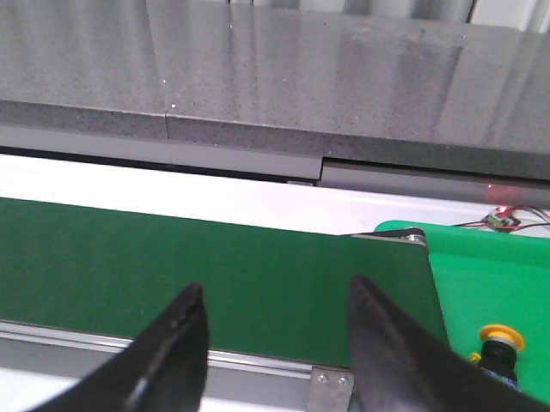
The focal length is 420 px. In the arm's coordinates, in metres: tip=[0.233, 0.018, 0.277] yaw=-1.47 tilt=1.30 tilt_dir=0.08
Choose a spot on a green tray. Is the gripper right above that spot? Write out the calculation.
Green tray: at (88, 269)
Spot straight below the gripper: below the picture
Offset right in the picture ≈ -0.157 m
Offset up in the picture ≈ 0.196 m
Picture right, in the arm's axes = (cos(yaw), sin(yaw)) = (cos(-1.47), sin(-1.47)) = (0.101, -0.995)
Picture up, in the arm's axes = (-sin(yaw), cos(yaw)) = (0.995, 0.101)
Move = offset right * picture right + offset up * picture up = -0.157 * (0.101, -0.995) + 0.196 * (0.995, 0.101) = (0.179, 0.176) m
Goal = tip + move = (0.233, 0.018) + (0.179, 0.176) = (0.412, 0.194) m
Length of the move = sqrt(0.179^2 + 0.176^2) = 0.251 m
Lined up (within 0.02 m)? 0.251 >= 0.02, so no
